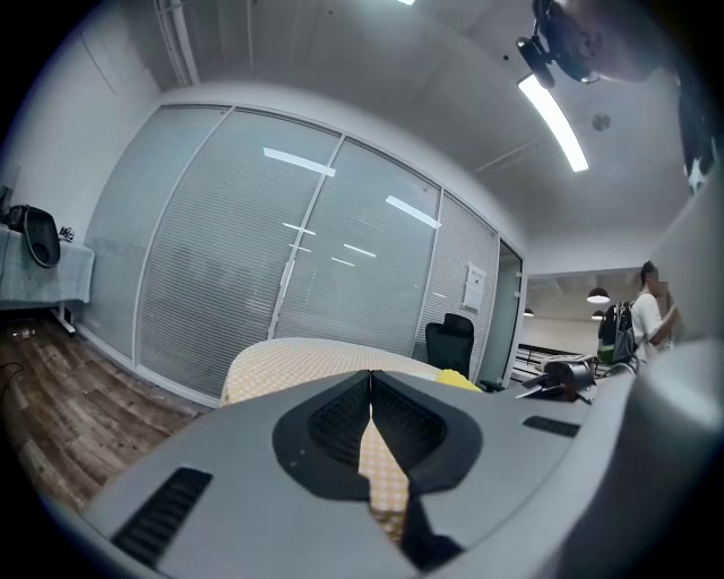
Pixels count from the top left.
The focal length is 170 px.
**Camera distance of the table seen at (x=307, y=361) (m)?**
Maybe 0.591 metres.

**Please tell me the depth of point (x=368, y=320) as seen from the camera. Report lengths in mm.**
I'd estimate 1242 millimetres.

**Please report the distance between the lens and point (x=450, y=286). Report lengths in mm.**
Its depth is about 1538 millimetres.

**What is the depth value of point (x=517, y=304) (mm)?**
It's 2161 millimetres away.

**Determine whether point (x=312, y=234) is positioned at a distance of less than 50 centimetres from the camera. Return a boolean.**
false

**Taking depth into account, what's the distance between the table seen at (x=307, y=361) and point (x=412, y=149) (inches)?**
It comes to 79.8 inches.

